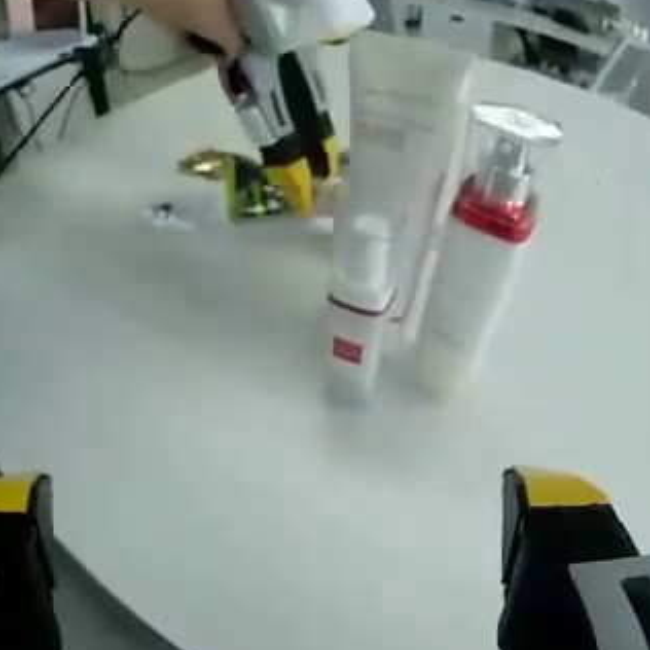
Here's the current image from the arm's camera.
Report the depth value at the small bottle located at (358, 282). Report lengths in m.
The depth is 0.185 m.
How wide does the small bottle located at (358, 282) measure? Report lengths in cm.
Something like 2.6 cm.
